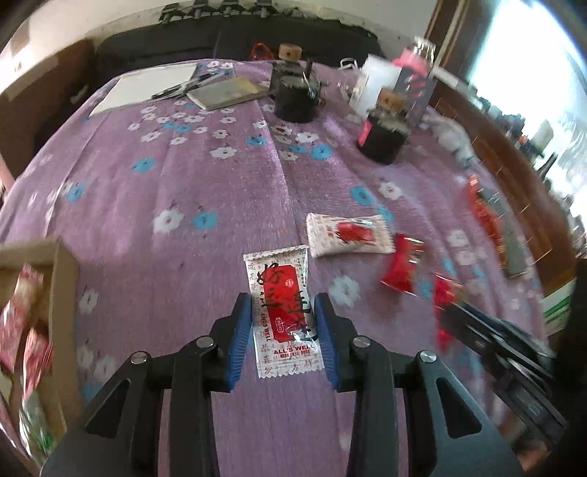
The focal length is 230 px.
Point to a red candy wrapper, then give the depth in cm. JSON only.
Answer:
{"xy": [402, 270], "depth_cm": 16.7}

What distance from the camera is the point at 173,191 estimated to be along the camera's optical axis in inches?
7.29

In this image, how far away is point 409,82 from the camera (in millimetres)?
237

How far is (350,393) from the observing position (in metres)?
0.126

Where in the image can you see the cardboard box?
(62, 294)

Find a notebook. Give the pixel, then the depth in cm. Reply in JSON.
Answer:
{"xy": [226, 94], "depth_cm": 28.9}

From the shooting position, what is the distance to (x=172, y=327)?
13.1 centimetres

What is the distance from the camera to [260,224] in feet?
0.596

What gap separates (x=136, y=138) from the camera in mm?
220

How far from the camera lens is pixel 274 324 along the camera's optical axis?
113 mm

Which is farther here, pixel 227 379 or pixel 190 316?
pixel 190 316

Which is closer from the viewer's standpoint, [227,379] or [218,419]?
[227,379]

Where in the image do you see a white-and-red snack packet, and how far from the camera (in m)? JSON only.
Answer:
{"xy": [284, 312], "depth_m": 0.115}

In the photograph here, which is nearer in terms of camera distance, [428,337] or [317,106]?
[428,337]

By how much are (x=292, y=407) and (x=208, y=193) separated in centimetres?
18.1

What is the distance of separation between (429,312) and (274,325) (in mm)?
148

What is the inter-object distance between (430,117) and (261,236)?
0.400 metres

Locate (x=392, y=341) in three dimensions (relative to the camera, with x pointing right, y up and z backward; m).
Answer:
(0.085, -0.078, -0.149)

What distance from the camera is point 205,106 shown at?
266mm

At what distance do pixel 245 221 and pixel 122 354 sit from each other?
14.2cm

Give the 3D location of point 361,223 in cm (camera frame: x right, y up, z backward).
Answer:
(6.9, 1.6, -18.9)
